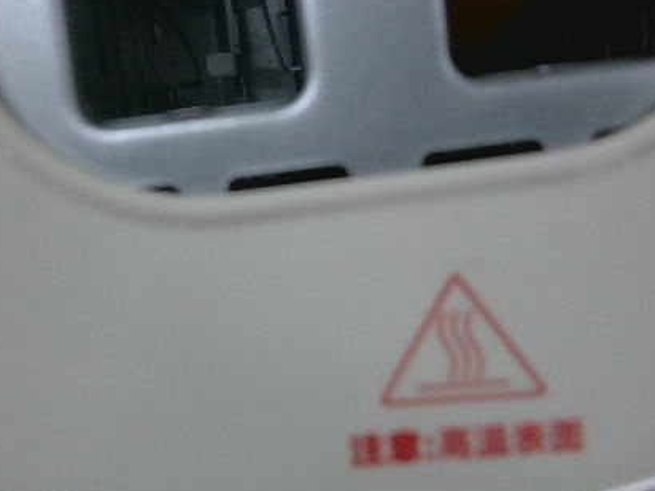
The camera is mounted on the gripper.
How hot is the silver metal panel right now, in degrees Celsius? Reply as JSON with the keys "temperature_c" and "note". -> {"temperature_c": null, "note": "I can't tell the panel's temperature from a photo."}
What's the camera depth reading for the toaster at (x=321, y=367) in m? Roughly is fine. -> Approx. 0.08 m.
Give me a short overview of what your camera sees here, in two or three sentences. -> This is a blurry close-up of an off-white appliance that looks like a toaster, with a silver metal panel and dark openings at the top. A red triangle with wavy lines is printed on its pale surface, with red Chinese text beneath it.
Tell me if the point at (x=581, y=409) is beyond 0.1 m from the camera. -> No.
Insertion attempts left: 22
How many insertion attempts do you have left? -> 22 attempts
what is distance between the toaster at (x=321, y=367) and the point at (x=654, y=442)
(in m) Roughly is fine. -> Approx. 0.04 m.
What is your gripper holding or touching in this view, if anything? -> Nothing that can be seen; no gripper is in view.
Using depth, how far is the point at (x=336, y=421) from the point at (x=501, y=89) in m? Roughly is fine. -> Approx. 0.04 m.
